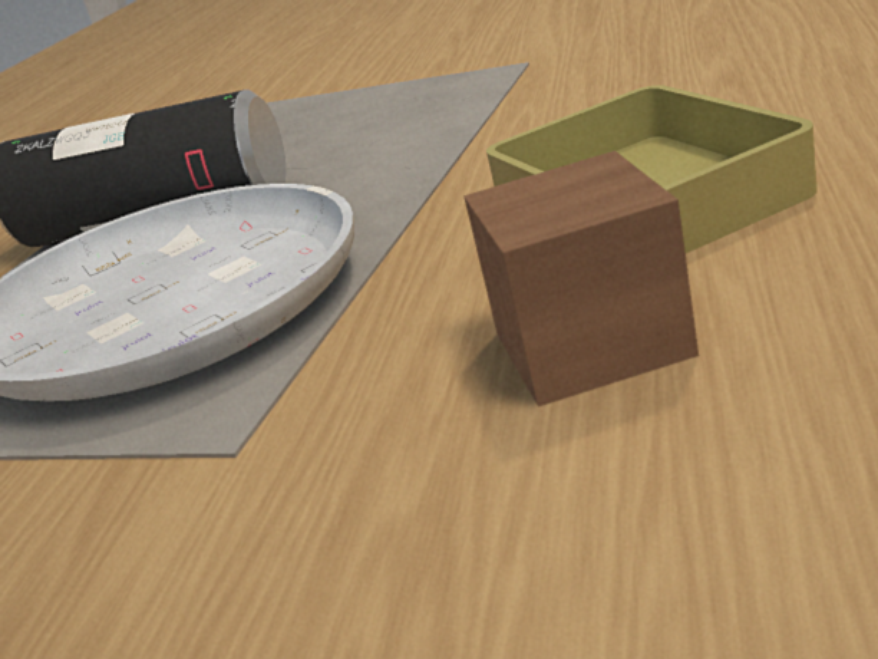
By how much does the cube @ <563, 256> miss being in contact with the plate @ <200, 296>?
2.6 inches
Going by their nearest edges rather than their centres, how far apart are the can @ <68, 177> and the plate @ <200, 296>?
0.3 inches
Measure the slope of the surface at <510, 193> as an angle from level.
0 degrees
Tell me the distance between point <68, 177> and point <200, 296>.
4.9 inches
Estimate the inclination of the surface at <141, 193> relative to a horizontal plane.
83 degrees
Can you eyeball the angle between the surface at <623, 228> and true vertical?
0 degrees
